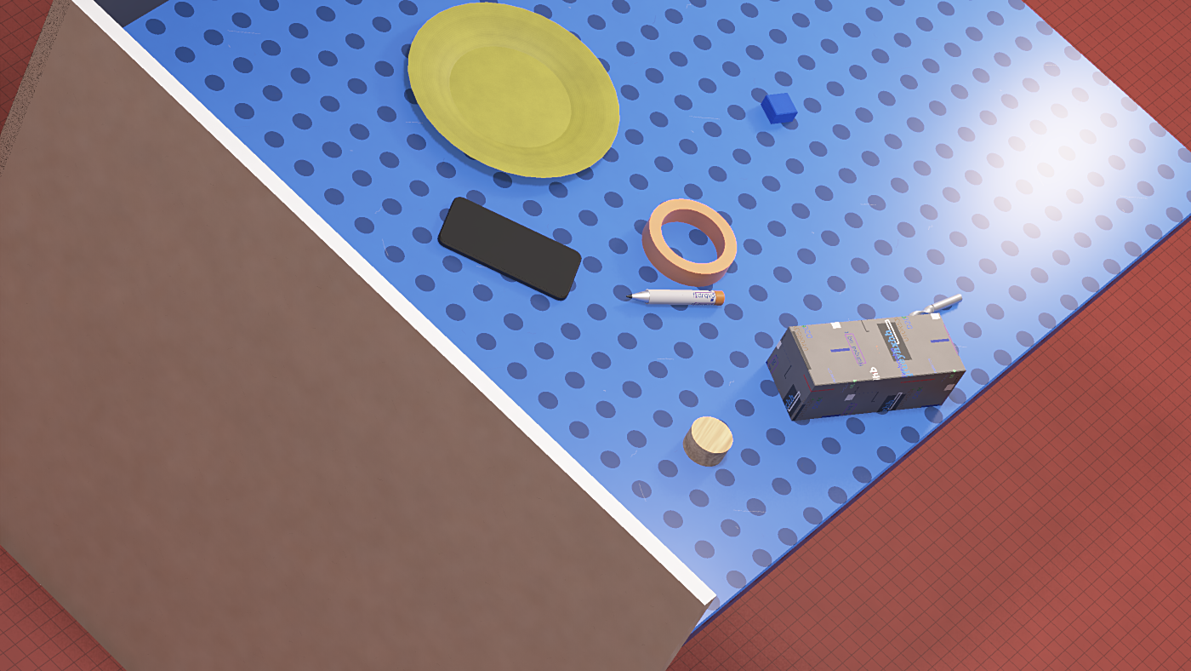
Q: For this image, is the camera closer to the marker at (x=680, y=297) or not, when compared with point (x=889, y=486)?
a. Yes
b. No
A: a
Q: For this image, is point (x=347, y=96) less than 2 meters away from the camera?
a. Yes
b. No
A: b
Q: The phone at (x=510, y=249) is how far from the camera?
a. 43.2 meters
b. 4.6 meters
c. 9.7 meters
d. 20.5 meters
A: b
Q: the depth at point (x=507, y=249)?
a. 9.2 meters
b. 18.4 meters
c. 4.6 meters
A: c
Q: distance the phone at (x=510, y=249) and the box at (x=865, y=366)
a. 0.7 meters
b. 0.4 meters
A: b
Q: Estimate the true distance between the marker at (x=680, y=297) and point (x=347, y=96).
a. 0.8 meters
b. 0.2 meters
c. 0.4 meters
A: c
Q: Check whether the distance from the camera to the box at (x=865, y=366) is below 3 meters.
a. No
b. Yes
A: a
